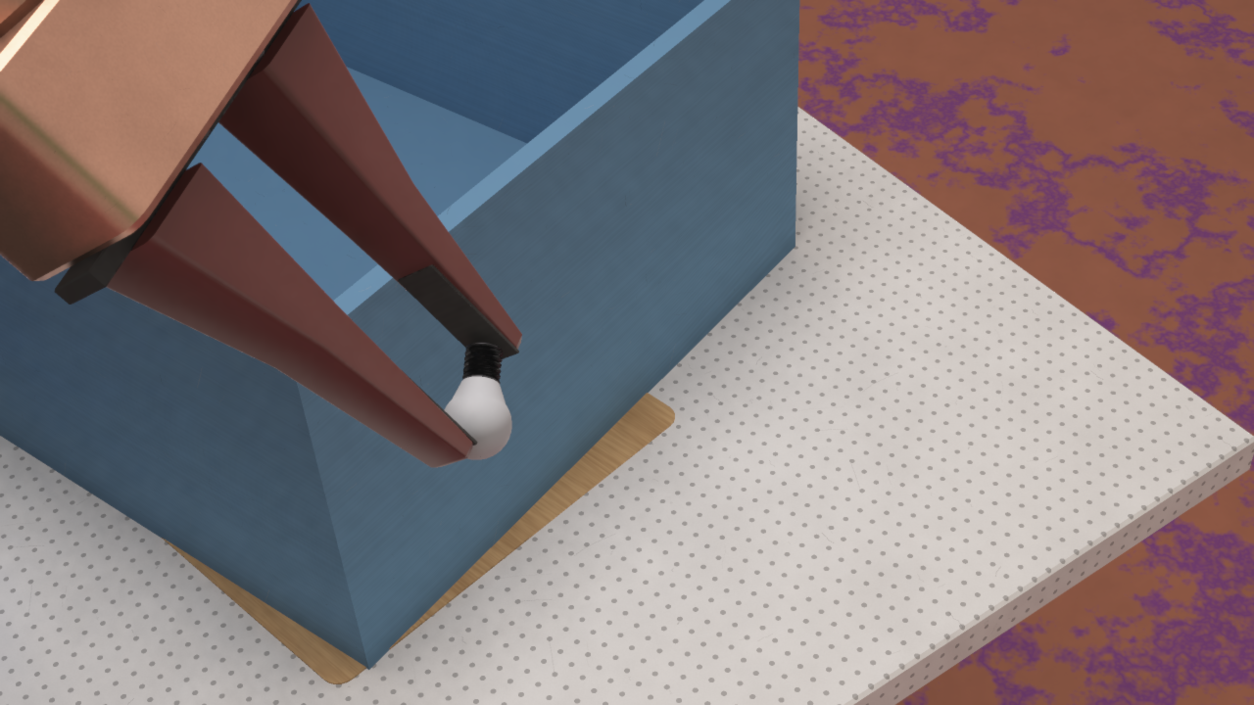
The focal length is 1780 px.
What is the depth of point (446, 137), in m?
1.232
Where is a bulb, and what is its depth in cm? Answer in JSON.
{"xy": [482, 400], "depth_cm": 53.8}
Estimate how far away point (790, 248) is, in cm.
112.8
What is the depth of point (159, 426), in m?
0.890
